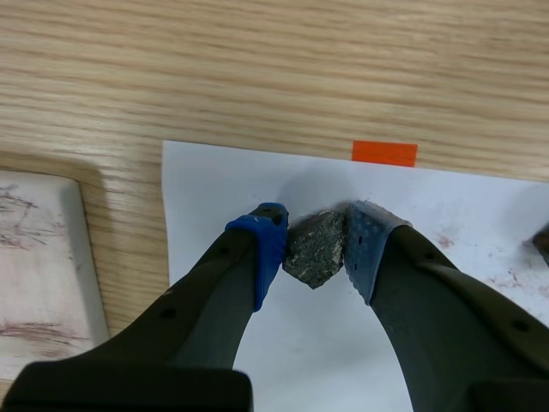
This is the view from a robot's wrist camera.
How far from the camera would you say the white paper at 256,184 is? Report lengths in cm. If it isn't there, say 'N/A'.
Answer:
11.6 centimeters
